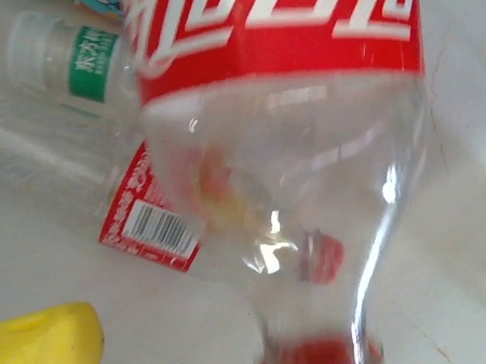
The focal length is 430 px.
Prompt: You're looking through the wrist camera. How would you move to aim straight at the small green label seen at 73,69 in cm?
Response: Left 12.6 centimetres; up 2.1 centimetres

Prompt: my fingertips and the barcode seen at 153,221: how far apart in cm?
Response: About 12.8 centimetres

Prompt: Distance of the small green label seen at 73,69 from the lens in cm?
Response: About 22.2 centimetres

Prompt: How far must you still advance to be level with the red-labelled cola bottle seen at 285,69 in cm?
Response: About 0.8 centimetres

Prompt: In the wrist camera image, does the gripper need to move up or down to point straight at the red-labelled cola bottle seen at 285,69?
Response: Up

